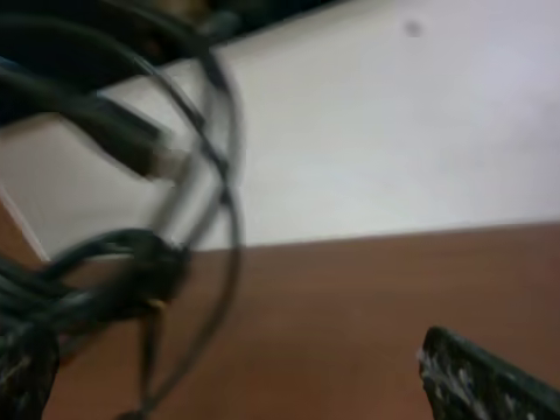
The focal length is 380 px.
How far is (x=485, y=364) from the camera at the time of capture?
0.076 meters

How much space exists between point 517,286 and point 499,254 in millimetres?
70

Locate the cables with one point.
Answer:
(96, 264)

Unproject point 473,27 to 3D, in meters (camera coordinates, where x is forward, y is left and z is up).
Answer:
(0.519, -0.252, 0.240)

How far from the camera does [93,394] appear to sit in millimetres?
554

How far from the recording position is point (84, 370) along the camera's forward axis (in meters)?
0.607

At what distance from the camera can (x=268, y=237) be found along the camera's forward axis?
0.790 metres

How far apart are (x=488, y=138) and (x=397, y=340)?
12.75 inches

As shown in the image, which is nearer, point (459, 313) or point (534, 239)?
point (459, 313)

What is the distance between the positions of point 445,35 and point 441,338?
0.547 metres

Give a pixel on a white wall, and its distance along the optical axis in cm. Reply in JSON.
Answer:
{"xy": [386, 128], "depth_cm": 61.5}

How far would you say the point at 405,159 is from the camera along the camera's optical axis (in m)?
0.632

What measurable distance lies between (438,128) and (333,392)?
1.335 feet

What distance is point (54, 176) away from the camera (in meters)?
0.871

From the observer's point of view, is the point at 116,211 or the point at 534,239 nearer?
the point at 534,239

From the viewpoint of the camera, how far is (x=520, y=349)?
451mm

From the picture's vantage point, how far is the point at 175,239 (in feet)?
2.846

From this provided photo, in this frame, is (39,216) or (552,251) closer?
(552,251)

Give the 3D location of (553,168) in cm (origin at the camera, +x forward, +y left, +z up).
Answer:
(58.5, -39.4, 6.0)
